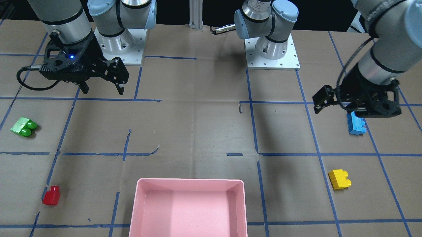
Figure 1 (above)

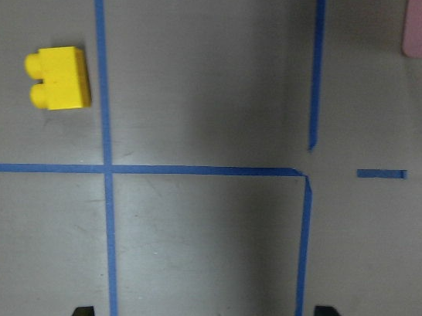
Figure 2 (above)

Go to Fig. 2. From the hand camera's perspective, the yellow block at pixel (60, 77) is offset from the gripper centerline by 0.142 m up.
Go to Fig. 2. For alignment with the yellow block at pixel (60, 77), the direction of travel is left.
